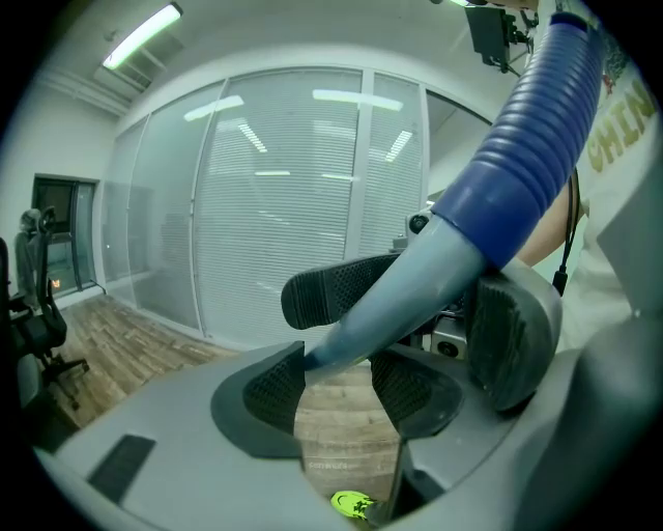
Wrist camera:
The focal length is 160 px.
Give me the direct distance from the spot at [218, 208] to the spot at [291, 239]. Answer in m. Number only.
0.643
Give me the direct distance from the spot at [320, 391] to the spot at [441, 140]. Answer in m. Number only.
4.420
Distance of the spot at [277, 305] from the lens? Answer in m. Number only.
1.126
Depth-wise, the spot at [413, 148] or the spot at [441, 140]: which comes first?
spot at [413, 148]
